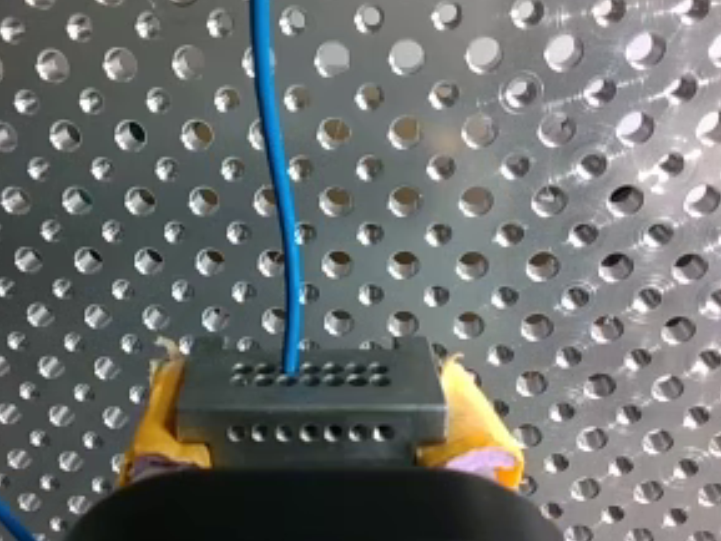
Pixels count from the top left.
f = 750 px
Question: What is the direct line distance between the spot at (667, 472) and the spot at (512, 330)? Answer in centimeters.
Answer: Looks like 7.3 cm.

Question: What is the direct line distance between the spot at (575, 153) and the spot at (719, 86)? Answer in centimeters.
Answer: Looks like 3.8 cm.

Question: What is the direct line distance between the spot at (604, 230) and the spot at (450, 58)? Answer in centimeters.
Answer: Looks like 6.6 cm.

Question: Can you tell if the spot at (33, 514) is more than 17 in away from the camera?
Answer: no

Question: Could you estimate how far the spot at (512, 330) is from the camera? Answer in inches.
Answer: Approximately 9.3 in.

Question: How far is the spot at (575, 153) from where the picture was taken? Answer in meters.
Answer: About 0.213 m.

